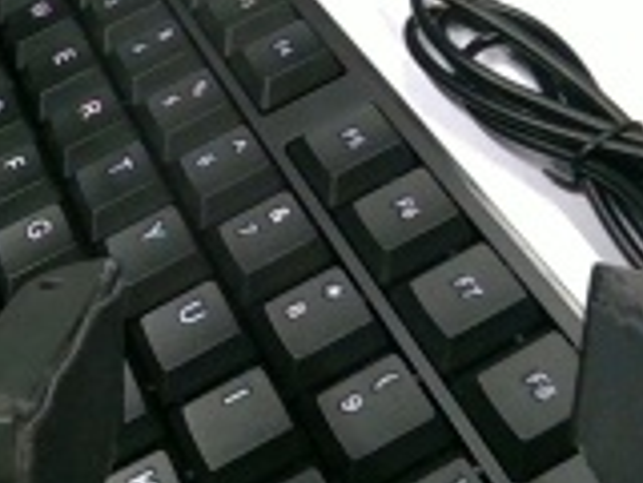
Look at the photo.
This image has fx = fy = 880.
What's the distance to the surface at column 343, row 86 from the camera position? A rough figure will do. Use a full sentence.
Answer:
Relative to the camera, the surface at column 343, row 86 sits at a depth of 0.17 m.
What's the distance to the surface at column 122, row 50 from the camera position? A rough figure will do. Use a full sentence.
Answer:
Relative to the camera, the surface at column 122, row 50 sits at a depth of 0.19 m.
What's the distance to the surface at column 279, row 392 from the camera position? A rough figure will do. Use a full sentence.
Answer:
Relative to the camera, the surface at column 279, row 392 sits at a depth of 0.14 m.
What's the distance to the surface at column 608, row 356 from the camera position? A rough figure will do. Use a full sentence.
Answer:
Relative to the camera, the surface at column 608, row 356 sits at a depth of 0.09 m.
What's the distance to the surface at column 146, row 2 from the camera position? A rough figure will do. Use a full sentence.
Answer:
Relative to the camera, the surface at column 146, row 2 sits at a depth of 0.19 m.
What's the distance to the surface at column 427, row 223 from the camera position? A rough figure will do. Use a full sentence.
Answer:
Relative to the camera, the surface at column 427, row 223 sits at a depth of 0.15 m.
